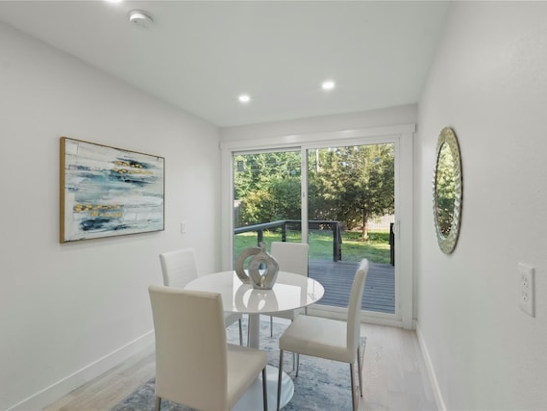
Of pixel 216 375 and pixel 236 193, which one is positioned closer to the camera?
pixel 216 375

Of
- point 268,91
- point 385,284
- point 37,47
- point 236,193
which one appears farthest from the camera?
point 236,193

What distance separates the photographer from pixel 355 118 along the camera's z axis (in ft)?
11.6

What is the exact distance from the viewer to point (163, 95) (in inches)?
117

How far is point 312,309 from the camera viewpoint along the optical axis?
12.1 ft

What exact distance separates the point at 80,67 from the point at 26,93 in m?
0.48

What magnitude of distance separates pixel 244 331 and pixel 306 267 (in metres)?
1.01

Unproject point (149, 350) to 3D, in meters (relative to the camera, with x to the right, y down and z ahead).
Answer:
(-1.17, 1.36, 2.81)

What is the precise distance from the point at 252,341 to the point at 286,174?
2.20 meters

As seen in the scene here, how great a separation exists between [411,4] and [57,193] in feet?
8.27

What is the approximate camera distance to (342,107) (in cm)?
334

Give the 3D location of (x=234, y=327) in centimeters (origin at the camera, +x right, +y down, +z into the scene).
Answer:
(-44, 135, 331)

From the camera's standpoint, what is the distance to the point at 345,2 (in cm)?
162

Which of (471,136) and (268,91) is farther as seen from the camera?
(268,91)

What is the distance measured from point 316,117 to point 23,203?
117 inches

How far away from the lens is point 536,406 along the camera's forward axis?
0.79 metres

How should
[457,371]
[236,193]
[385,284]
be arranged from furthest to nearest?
[236,193], [385,284], [457,371]

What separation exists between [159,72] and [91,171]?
3.15 ft

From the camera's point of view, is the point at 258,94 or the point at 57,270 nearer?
the point at 57,270

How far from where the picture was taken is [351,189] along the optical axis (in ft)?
11.9

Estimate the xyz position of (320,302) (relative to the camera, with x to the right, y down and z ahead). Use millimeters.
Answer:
(573, 1184, 3671)

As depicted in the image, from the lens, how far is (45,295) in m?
2.02

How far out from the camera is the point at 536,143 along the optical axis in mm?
784
